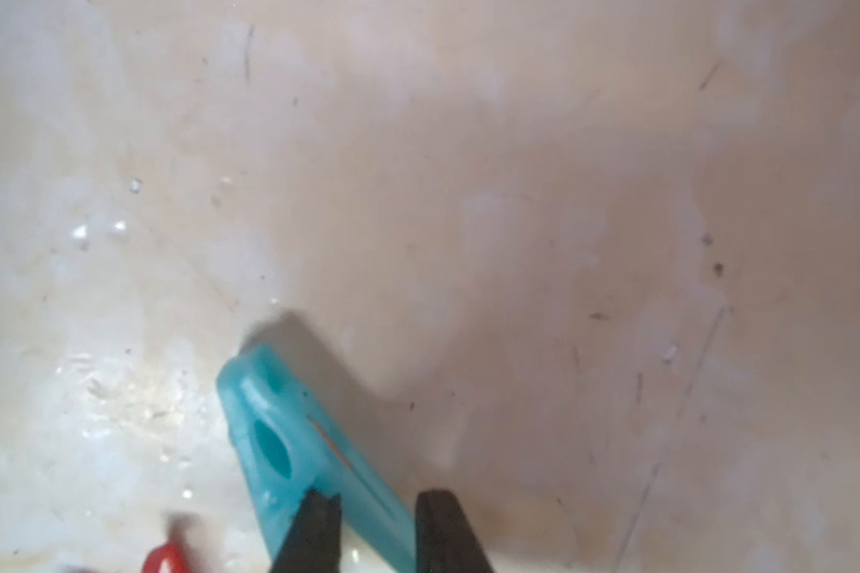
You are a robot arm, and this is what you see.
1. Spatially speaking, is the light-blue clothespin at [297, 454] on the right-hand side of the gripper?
no
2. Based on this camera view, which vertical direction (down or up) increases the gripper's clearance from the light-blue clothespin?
down
